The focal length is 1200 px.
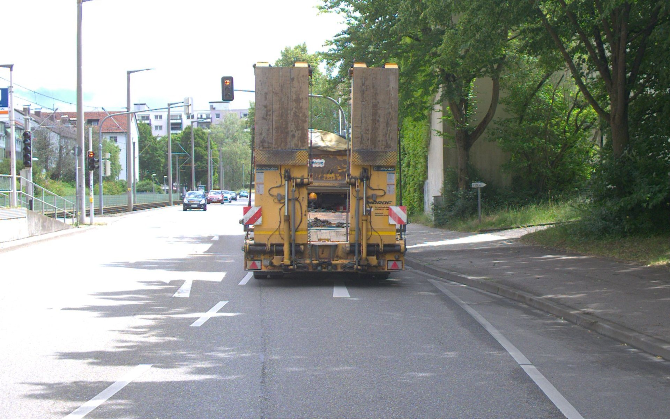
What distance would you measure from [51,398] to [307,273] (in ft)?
31.7

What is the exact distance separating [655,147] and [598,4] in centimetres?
334

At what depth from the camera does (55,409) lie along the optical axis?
8551 mm

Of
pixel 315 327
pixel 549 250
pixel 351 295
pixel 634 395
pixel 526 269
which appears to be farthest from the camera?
pixel 549 250

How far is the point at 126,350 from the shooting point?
38.1 ft

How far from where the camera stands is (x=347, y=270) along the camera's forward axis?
60.5 feet

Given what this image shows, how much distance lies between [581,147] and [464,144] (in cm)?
409

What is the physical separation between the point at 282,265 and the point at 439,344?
20.8 feet

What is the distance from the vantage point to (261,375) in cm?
1012

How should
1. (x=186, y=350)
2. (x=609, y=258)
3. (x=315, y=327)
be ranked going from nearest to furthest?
(x=186, y=350), (x=315, y=327), (x=609, y=258)

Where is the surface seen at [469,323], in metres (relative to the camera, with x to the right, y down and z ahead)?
(1.62, 1.39, 14.20)

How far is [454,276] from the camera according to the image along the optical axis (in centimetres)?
2094

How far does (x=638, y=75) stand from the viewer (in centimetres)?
2679

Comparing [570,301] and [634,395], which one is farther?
[570,301]

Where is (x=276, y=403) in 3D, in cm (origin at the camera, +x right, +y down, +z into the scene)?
(-42, 146, 888)

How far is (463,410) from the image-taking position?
860 centimetres

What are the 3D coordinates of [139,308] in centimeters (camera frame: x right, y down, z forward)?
(-253, 135, 1563)

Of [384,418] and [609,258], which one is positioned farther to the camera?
[609,258]

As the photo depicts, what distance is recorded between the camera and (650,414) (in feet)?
27.7

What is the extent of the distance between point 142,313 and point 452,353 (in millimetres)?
4938

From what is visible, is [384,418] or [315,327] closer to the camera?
[384,418]

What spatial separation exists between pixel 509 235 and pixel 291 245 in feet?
51.1

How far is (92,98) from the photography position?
167 feet
